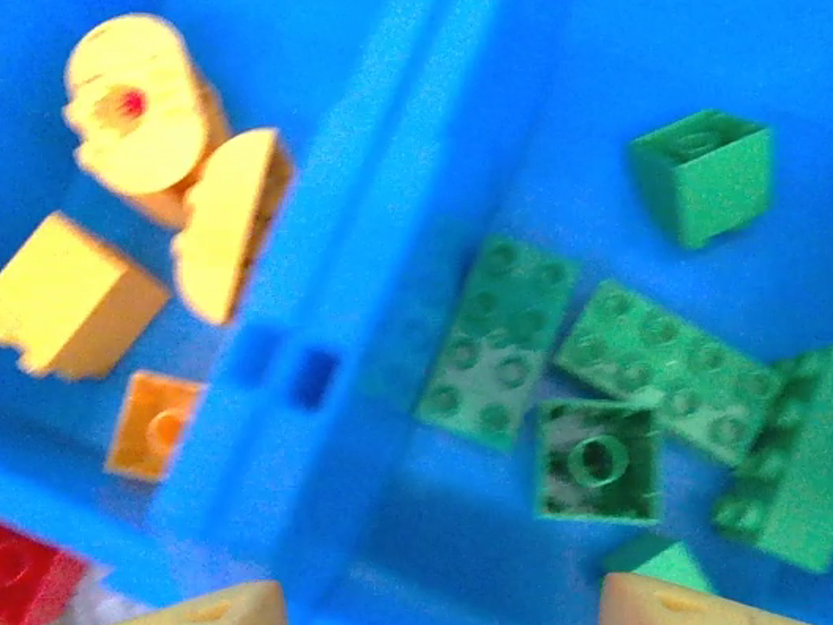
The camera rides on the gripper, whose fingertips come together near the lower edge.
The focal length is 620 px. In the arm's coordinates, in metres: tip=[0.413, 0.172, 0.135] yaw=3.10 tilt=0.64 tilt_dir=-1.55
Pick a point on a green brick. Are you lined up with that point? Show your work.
Green brick: at (788, 504)
Where the gripper would land if lowered vertically: (460, 550)
Error right in the image ≈ 0.091 m
Error up in the image ≈ 0.013 m
Image right, in the arm's axes = (cos(yaw), sin(yaw)) = (cos(3.10), sin(3.10)) = (-0.999, 0.042)
Image up, in the arm's axes = (-sin(yaw), cos(yaw)) = (-0.042, -0.999)
Move = error right × image right + error up × image up = 0.091 × (-0.999, 0.042) + 0.013 × (-0.042, -0.999) = (-0.091, -0.009) m
Goal = tip + move = (0.413, 0.172) + (-0.091, -0.009) = (0.322, 0.163) m
Length of the move = √((-0.091)² + (-0.009)²) = 0.091 m
Lined up (within 0.02 m)? 0.091 ≥ 0.02, so no
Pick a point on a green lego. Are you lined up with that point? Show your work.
Green lego: at (704, 168)
Where the gripper would land if lowered vertically: (460, 550)
Error right in the image ≈ 0.078 m
Error up in the image ≈ 0.113 m
Image right, in the arm's axes = (cos(yaw), sin(yaw)) = (cos(3.10), sin(3.10)) = (-0.999, 0.042)
Image up, in the arm's axes = (-sin(yaw), cos(yaw)) = (-0.042, -0.999)
Move = error right × image right + error up × image up = 0.078 × (-0.999, 0.042) + 0.113 × (-0.042, -0.999) = (-0.083, -0.110) m
Goal = tip + move = (0.413, 0.172) + (-0.083, -0.110) = (0.330, 0.062) m
Length of the move = √((-0.083)² + (-0.110)²) = 0.138 m
Lined up (within 0.02 m)? 0.138 ≥ 0.02, so no
